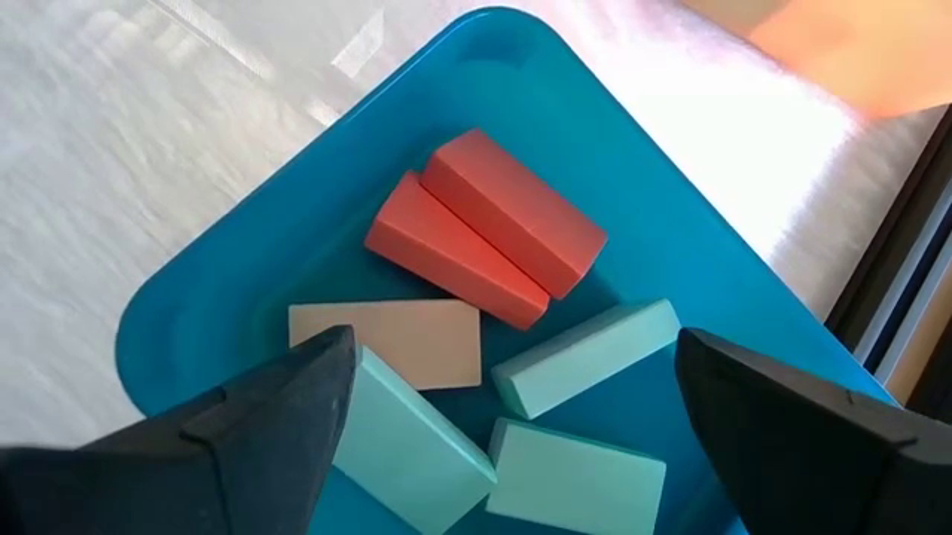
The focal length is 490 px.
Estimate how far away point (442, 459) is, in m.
0.15
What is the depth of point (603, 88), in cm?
12.6
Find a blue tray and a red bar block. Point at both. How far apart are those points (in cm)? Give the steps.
Blue tray: pixel (497, 79), depth ≈ 13.9 cm
Red bar block: pixel (418, 237), depth ≈ 14.7 cm
Offset in the image plane ≈ 5.1 cm
Depth offset = 14.7 − 13.9 = 0.8 cm
Distance = √(offset in the image plane² + depth offset²) = √(5.1² + 0.8²) = 5.2 cm
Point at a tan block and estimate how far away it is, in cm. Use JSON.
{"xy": [421, 333], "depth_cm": 15.5}
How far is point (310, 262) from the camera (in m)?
0.17
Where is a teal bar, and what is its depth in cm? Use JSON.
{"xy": [580, 485], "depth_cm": 16.2}
